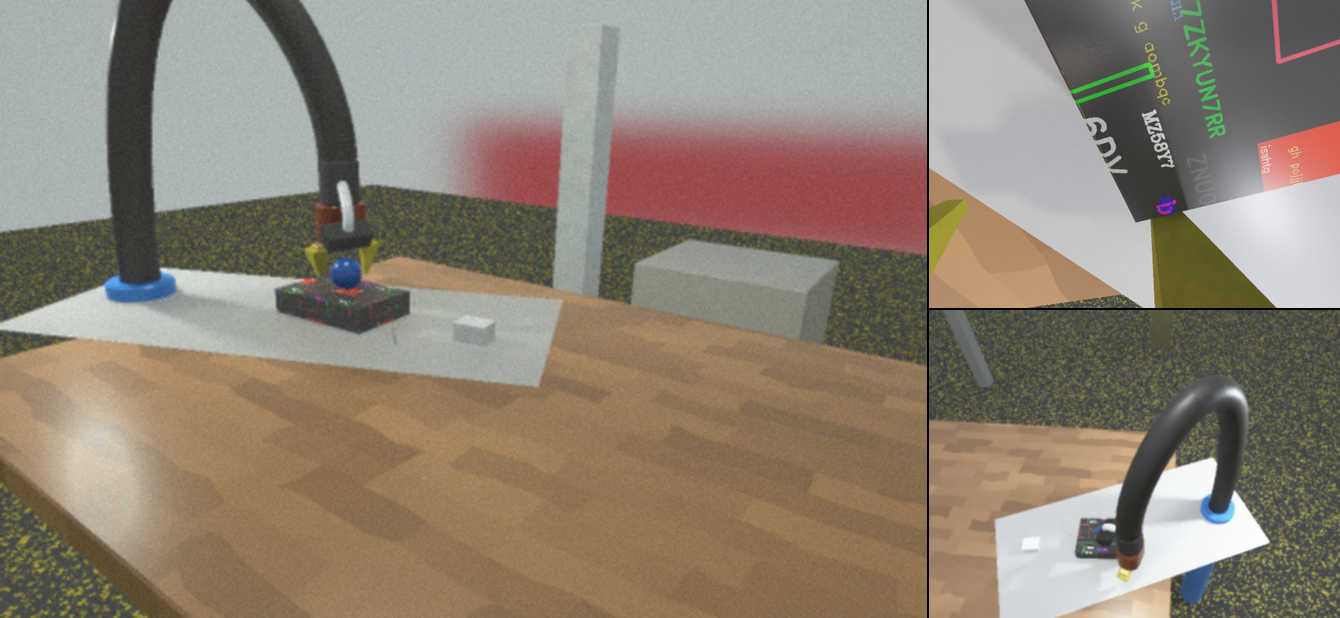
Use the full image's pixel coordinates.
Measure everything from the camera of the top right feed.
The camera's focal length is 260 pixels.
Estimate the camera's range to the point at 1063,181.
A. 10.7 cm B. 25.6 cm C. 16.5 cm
A
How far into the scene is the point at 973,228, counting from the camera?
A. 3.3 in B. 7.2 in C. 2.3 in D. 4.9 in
D
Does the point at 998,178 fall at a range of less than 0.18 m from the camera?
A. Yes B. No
A
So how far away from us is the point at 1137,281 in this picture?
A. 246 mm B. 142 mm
B
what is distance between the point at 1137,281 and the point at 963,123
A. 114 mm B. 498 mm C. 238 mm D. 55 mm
A
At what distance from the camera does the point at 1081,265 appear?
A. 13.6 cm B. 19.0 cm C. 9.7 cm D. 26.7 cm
A
